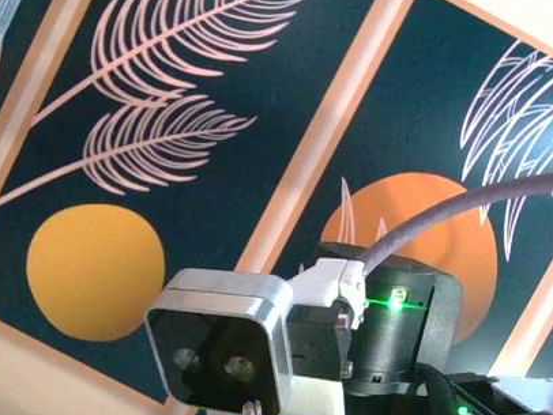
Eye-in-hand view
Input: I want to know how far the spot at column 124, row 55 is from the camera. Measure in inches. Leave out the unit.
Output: 26.5
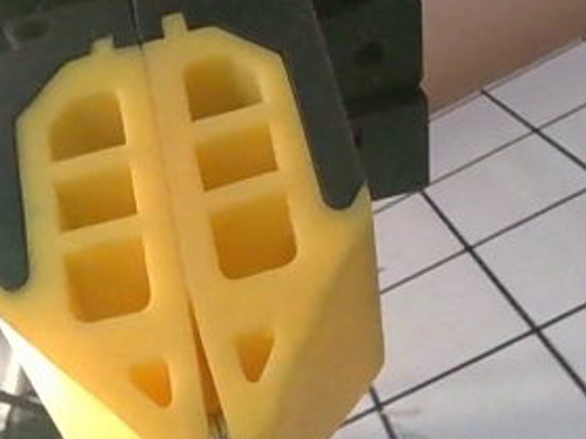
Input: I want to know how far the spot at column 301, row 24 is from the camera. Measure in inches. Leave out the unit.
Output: 4.8
